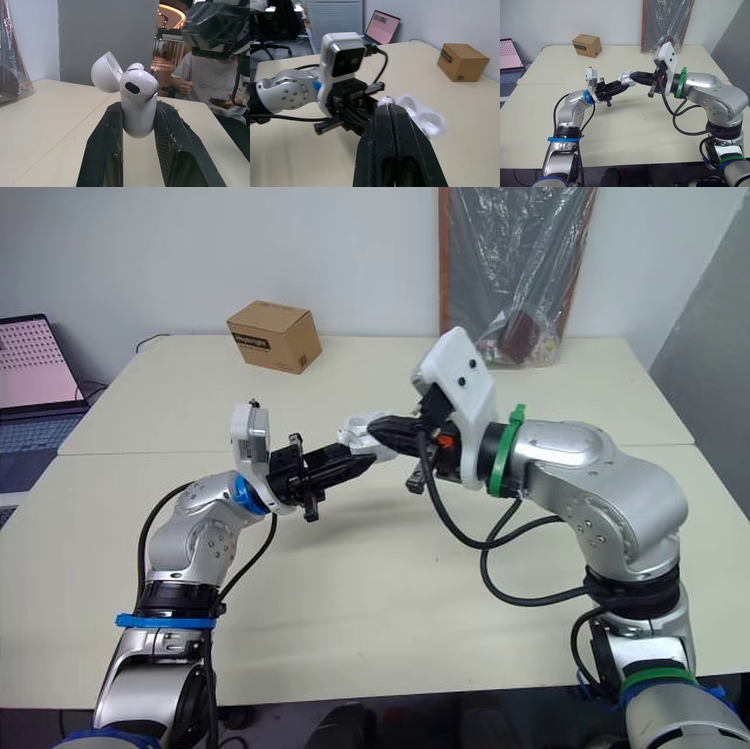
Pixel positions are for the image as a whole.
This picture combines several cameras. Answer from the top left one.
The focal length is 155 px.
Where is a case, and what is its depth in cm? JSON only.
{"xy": [137, 112], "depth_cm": 7.8}
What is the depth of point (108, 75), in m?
0.084
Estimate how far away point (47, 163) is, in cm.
26.1
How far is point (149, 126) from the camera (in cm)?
8.2
